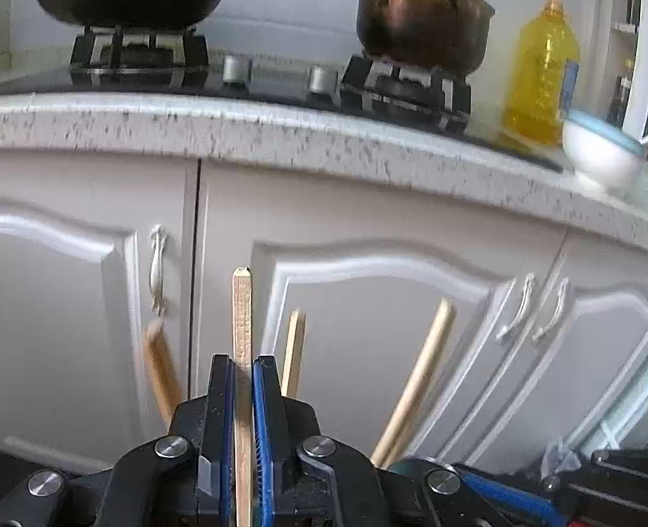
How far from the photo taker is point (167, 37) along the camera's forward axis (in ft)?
1.87

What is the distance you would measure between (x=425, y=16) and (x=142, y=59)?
0.42 meters

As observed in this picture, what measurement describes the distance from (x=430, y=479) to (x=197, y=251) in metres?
0.37

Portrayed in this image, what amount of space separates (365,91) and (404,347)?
1.284 ft

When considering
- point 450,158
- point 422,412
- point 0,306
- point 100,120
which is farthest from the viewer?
point 422,412

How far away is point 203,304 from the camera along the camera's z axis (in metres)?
0.44

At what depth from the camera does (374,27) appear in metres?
0.54

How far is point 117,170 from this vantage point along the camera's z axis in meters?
0.34

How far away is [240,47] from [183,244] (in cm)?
59.5

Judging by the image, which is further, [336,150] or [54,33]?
[54,33]

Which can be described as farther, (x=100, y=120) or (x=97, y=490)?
(x=100, y=120)

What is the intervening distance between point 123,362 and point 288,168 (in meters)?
0.33

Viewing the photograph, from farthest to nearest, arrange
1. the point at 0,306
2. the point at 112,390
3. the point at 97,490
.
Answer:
the point at 112,390 → the point at 0,306 → the point at 97,490

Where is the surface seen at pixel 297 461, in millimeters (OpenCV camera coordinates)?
(-4, 40, 76)

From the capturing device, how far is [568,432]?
0.73m

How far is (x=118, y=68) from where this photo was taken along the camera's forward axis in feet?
1.54

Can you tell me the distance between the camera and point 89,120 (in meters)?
0.29

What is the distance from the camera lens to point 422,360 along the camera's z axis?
0.569 feet

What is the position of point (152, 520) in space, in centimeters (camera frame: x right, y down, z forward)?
(-2.7, 4.5, 5.5)

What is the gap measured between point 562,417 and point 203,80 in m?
0.86

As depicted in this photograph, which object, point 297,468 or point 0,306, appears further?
point 0,306

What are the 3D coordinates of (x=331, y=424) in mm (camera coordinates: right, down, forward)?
(18, 239, 577)

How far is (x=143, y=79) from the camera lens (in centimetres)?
40.3
